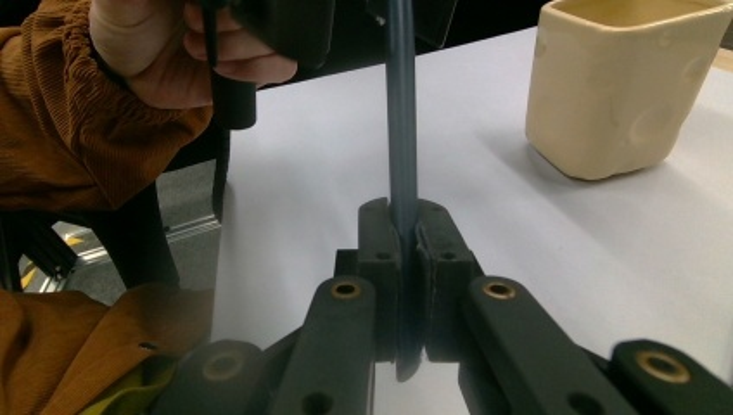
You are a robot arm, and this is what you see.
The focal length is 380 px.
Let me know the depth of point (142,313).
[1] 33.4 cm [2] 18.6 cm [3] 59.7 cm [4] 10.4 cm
[1]
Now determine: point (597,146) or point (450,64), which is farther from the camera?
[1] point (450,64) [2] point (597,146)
[1]
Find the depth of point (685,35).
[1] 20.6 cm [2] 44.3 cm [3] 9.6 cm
[1]
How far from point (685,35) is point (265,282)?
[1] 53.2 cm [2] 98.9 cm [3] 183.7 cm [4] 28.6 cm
[4]
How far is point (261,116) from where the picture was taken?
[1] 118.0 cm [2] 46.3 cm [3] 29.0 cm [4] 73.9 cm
[2]
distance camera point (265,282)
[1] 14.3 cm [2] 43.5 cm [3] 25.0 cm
[3]
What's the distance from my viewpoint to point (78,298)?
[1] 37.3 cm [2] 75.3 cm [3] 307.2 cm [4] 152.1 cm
[1]
